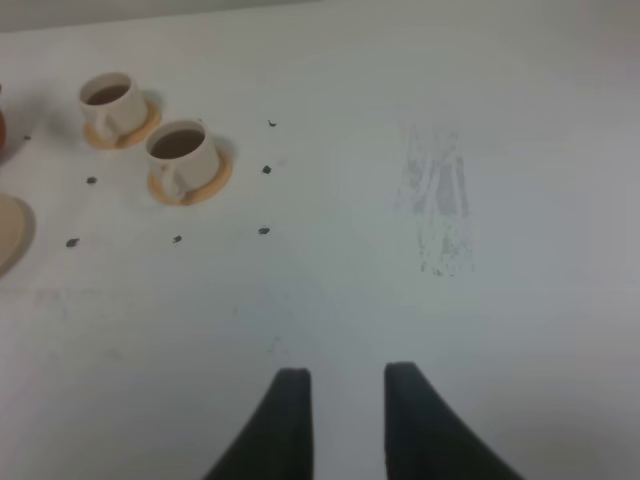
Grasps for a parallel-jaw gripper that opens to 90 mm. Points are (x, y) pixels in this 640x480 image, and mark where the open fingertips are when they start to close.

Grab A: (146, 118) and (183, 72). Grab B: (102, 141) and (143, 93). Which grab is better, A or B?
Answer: B

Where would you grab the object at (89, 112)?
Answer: [[77, 131], [157, 98]]

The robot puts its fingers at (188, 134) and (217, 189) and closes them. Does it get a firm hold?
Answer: Yes

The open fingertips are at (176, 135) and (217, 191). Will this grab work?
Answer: Yes

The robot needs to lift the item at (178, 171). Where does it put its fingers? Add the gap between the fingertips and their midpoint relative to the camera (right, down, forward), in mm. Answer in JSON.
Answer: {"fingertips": [[142, 180], [229, 151]], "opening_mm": 78, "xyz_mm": [-112, -67, 517]}

